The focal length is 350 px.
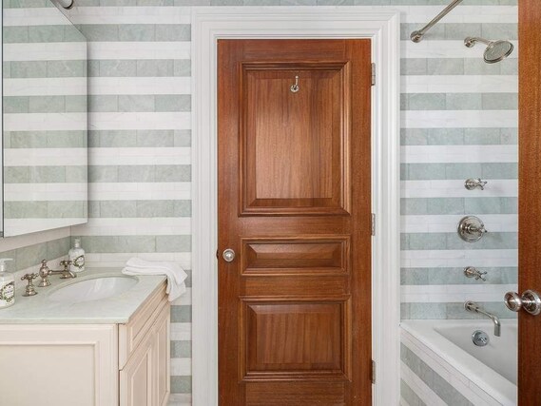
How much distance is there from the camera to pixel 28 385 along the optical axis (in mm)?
1097

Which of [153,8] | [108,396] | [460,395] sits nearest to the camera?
[108,396]

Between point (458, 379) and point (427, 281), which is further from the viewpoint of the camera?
point (427, 281)

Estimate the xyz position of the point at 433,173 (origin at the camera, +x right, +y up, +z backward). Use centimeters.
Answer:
(84, 15, -187)

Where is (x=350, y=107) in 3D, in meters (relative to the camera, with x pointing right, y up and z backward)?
(0.41, 0.49, -1.83)

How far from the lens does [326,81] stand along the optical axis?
1.84m

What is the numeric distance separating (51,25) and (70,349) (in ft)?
4.39

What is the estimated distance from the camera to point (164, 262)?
1731mm

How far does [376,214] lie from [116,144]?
1.39 meters

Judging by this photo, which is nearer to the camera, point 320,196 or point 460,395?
point 460,395

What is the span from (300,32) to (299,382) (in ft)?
5.89

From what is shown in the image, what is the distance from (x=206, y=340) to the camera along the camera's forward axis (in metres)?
1.79

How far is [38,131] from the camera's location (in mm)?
1423

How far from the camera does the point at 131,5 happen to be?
1763mm

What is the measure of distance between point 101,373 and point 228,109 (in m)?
1.27

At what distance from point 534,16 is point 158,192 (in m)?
1.58

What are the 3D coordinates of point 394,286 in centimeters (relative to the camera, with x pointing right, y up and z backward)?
(63, -43, -183)

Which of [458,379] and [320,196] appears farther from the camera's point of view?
[320,196]

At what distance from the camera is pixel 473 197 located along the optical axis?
1.88 m

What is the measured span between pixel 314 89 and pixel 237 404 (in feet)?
5.50

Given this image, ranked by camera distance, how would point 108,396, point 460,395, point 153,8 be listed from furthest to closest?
point 153,8, point 460,395, point 108,396

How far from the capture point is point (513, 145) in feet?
6.17

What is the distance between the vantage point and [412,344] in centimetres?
174
